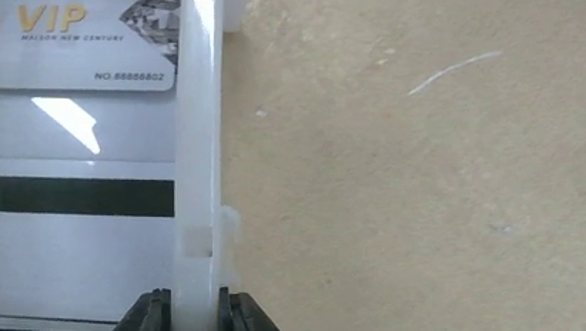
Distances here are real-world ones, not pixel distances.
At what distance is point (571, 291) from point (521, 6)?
102 mm

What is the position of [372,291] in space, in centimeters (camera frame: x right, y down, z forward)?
(2.6, 4.2, 21.3)

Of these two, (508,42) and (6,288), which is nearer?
(6,288)

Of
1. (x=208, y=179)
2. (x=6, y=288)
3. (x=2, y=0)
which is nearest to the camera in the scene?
(x=208, y=179)

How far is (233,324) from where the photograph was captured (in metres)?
0.114

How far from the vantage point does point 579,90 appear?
0.232 meters

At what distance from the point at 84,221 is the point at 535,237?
0.499ft

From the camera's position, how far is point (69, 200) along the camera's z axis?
8.15 inches

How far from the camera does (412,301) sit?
213 mm

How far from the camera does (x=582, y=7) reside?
0.786ft

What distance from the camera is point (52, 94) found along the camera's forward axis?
0.710 ft

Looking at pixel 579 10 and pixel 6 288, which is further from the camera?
pixel 579 10

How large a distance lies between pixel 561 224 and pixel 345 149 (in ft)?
0.247

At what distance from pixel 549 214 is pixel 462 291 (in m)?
0.040

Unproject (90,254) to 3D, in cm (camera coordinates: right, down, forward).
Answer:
(-6.9, 3.0, 20.3)

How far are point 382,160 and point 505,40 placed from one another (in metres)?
0.063

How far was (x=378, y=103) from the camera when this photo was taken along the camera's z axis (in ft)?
0.750

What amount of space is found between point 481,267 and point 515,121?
53mm

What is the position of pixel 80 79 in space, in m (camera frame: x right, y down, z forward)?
(-0.078, -0.031, 0.218)

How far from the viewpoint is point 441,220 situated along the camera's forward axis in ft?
0.720

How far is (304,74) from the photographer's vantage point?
23.1 cm

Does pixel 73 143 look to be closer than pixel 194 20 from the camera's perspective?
No

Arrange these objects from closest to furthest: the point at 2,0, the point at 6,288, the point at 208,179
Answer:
the point at 208,179 < the point at 6,288 < the point at 2,0
